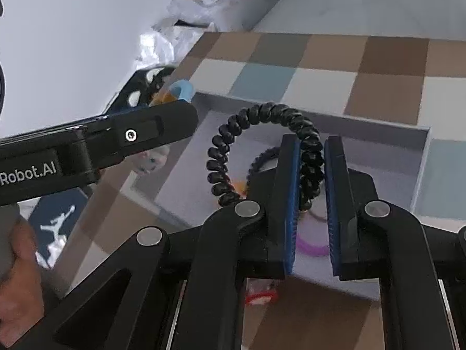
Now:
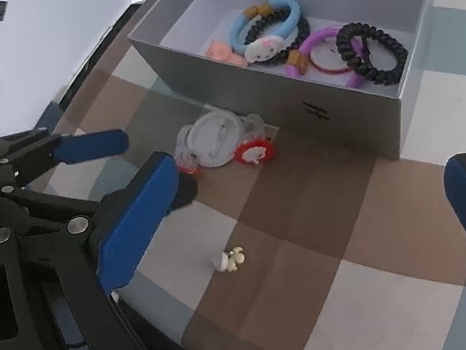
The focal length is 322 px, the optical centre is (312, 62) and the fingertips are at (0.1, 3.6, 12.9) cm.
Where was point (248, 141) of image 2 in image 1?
[254, 293]
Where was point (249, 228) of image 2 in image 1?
out of view
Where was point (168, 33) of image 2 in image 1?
[163, 187]
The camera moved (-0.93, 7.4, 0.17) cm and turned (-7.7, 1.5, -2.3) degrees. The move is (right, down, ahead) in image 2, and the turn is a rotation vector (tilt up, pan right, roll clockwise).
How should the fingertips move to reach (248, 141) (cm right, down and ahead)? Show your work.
Same point in image 1: (254, 293)
Lens distortion: too large to triangulate
Depth by eye: about 17.4 cm
Right of the camera: about -3.6 cm
Down from the camera: about 4.4 cm
From the fingertips = (right, down, depth) - fingertips = (-3.6, 4.4, 17.4) - (0.1, 3.6, 12.9) = (-3.7, 0.8, 4.5) cm
Between the fingers? no
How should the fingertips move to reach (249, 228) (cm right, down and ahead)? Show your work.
Same point in image 1: out of view, so can't triangulate
Depth by eye: about 16.0 cm
Right of the camera: about -3.5 cm
Down from the camera: about 9.3 cm
From the fingertips = (right, down, depth) - fingertips = (-3.5, 9.3, 16.0) - (0.1, 3.6, 12.9) = (-3.6, 5.7, 3.1) cm
Between the fingers? no
